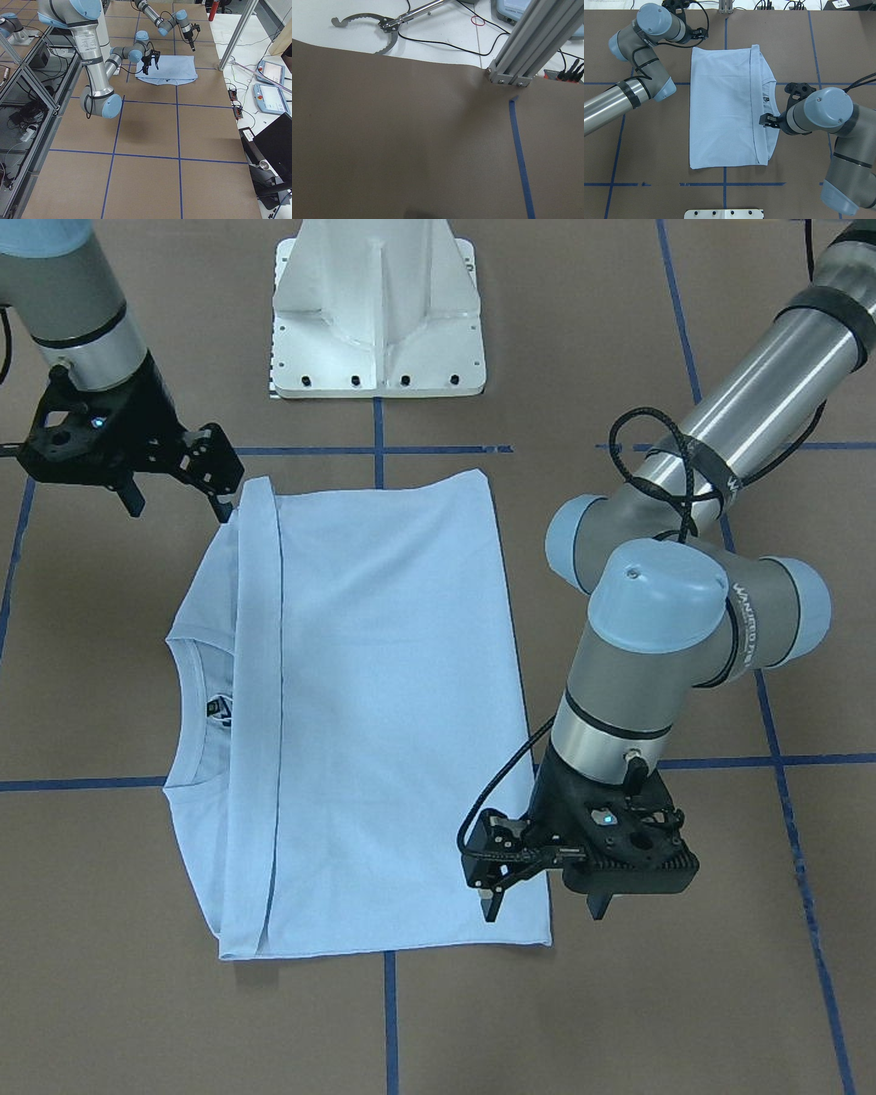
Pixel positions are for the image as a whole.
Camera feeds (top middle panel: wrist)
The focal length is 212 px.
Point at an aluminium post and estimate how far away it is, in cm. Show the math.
Location: (519, 59)
Endpoints: (514, 26), (555, 52)
Apparent span = √((555 - 514)² + (52 - 26)²) = 49 px
Real span ≈ 6.7 cm
Distance from the camera = focal length · real span / apparent span = 212 · 6.7 / 49 = 29.0 cm
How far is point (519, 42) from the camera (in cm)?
27.8
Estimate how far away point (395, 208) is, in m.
0.232
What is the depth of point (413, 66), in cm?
33.4
